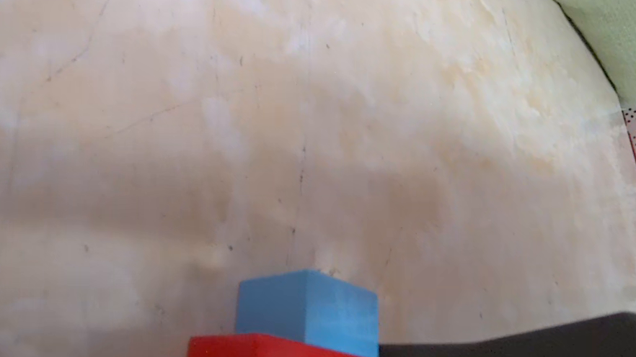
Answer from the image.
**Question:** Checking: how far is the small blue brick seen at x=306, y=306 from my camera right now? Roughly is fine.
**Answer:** Roughly 13 cm.

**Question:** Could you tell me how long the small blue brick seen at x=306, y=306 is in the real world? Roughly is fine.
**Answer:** close to 4 cm

